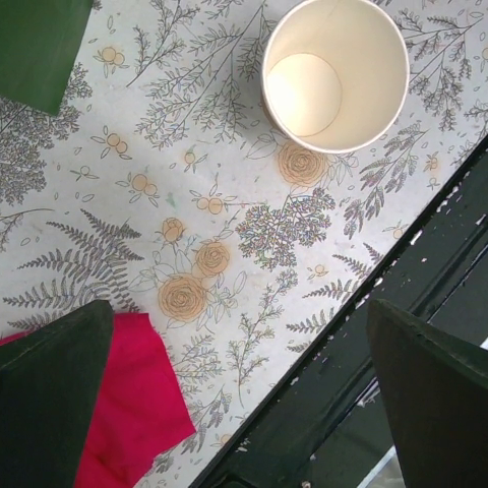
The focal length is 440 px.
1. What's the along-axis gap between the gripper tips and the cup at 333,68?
9.2 in.
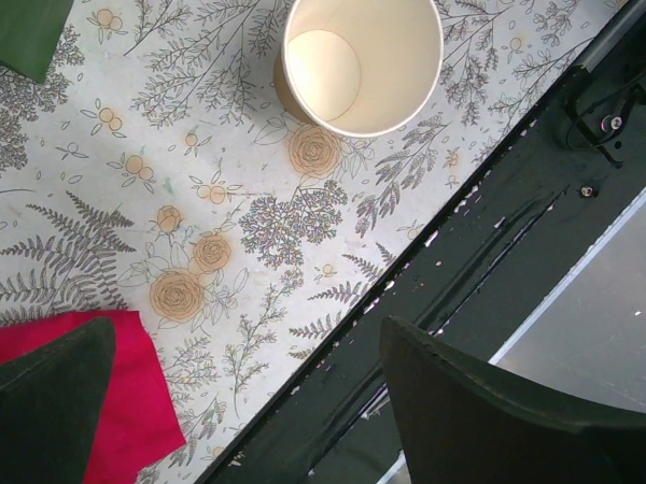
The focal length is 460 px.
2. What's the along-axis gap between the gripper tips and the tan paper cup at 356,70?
9.0 in.
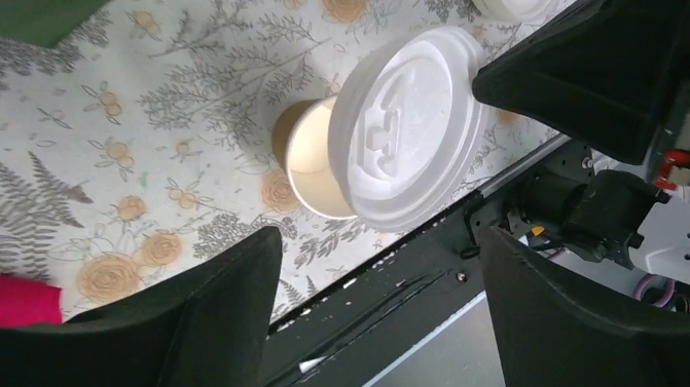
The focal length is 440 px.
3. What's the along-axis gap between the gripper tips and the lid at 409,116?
2.6 in.
